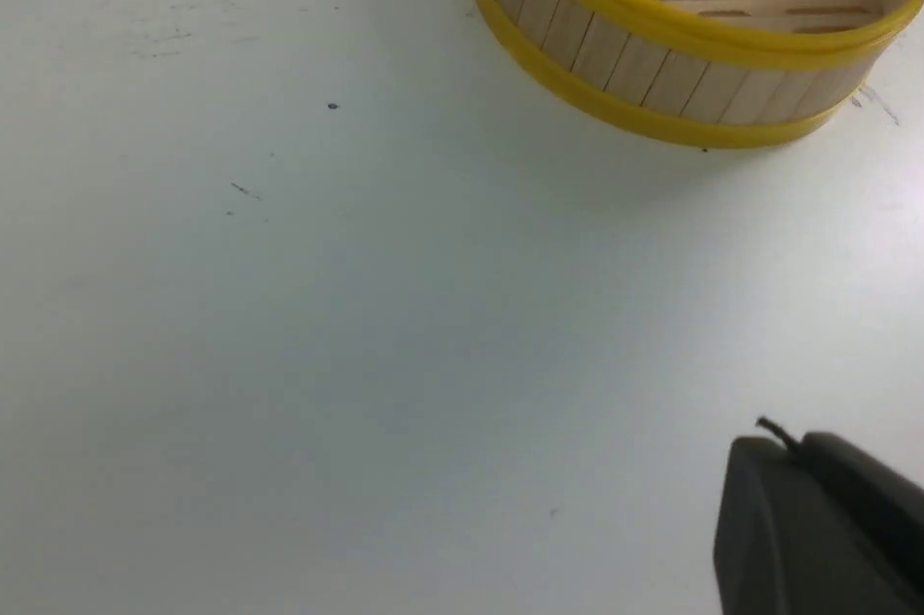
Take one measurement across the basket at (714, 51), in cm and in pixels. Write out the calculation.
Real span ≈ 18.1 cm
Edge pixels: (495, 34), (896, 34)
Span in the image = 896 - 495 = 401 px
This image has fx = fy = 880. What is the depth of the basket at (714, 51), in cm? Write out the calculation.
Distance from the camera = focal length * real span / span in the image = 880 * 18.1 / 401 = 39.7 cm
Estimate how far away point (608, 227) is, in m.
0.386
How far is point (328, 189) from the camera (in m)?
0.368
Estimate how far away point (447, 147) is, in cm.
39.3
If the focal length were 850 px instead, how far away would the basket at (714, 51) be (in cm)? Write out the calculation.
Distance from the camera = focal length * real span / span in the image = 850 * 18.1 / 401 = 38.4 cm
